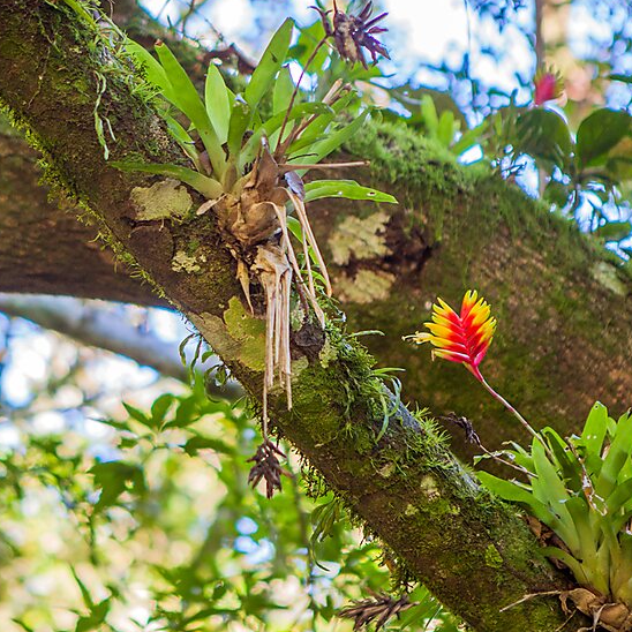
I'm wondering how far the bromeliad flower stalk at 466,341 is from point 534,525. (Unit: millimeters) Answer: about 199 millimeters
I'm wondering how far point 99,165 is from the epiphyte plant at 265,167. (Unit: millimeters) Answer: about 166 millimeters
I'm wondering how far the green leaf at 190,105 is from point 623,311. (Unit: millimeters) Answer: about 777 millimeters
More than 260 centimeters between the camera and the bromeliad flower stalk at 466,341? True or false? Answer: false
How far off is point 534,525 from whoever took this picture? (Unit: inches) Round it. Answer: about 52 inches
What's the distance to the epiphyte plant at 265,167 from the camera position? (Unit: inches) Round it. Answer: about 47 inches
